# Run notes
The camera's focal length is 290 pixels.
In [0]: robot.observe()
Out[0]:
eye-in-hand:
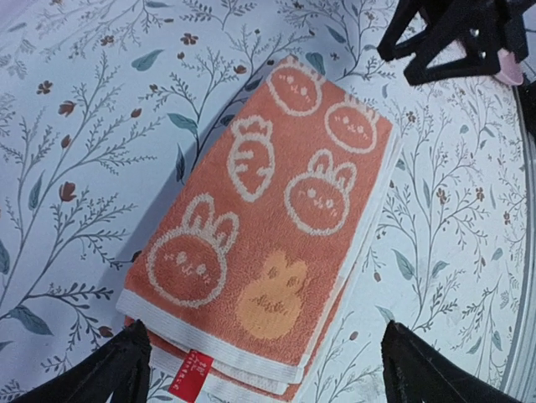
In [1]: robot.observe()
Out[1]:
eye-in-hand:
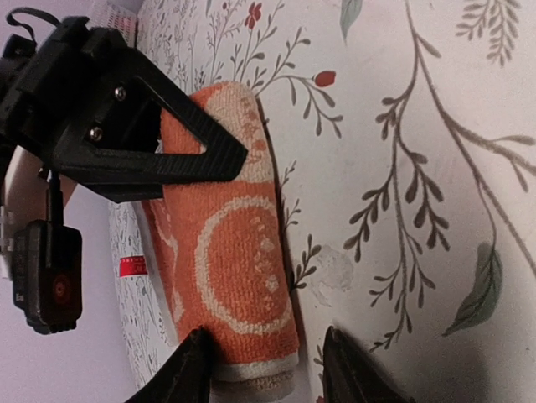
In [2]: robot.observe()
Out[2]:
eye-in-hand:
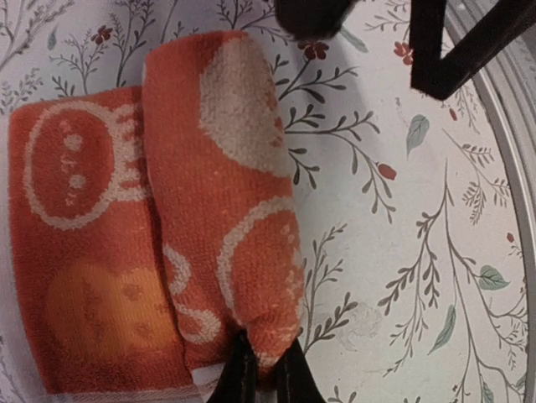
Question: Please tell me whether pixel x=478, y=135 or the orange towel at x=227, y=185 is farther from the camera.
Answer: Pixel x=478, y=135.

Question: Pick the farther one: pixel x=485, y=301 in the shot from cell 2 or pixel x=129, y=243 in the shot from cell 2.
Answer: Pixel x=485, y=301 in the shot from cell 2.

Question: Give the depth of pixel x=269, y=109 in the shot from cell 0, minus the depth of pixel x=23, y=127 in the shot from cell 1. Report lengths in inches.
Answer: 4.5 in.

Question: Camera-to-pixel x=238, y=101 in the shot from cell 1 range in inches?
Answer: 4.8 in.

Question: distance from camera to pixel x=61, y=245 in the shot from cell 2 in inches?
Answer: 3.4 in.

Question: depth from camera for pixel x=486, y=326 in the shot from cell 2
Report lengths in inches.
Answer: 4.8 in.

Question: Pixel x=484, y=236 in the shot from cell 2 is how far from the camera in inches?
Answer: 5.2 in.

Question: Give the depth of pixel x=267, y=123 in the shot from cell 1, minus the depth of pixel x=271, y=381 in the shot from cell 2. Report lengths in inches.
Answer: 2.3 in.

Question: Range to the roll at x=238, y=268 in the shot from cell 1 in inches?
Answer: 3.9 in.

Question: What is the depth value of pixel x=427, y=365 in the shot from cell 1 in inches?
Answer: 2.6 in.

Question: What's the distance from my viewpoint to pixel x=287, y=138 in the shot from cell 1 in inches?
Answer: 4.7 in.

